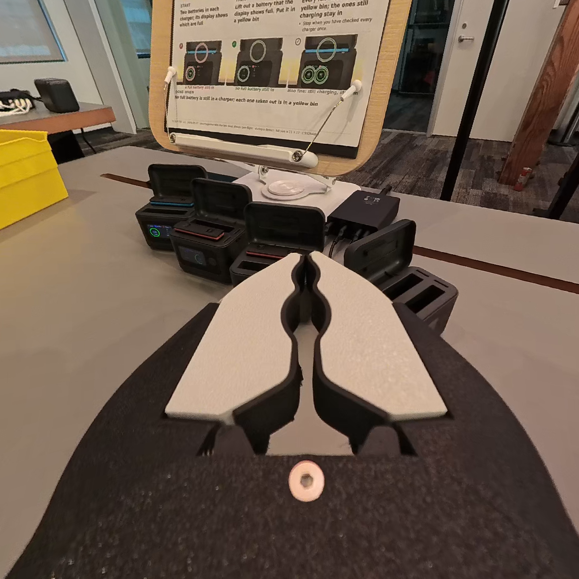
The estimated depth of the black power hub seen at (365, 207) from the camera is 0.392 m.
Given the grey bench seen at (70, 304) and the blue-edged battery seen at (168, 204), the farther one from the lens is the blue-edged battery.
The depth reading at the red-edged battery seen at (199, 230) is 0.306 m.
